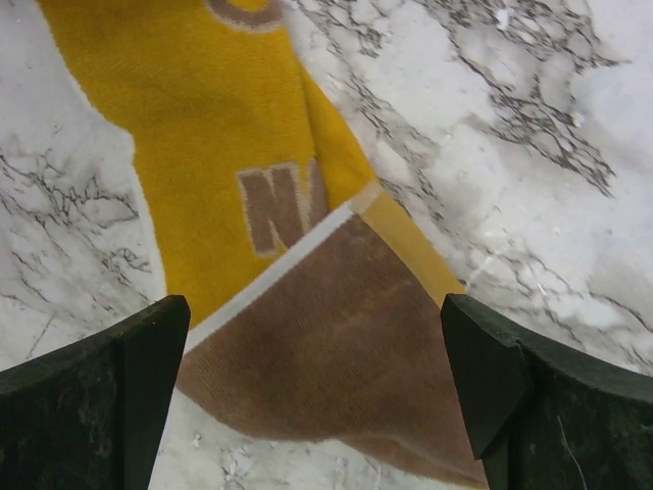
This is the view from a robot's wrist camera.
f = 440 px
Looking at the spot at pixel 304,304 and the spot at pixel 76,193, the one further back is the spot at pixel 76,193.
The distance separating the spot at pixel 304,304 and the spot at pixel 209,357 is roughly 4.6 cm.
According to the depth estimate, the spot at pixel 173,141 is 19.3 cm from the camera.
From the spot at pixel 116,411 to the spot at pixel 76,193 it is 15.0 cm.
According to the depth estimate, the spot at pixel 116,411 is 9.9 cm from the camera.
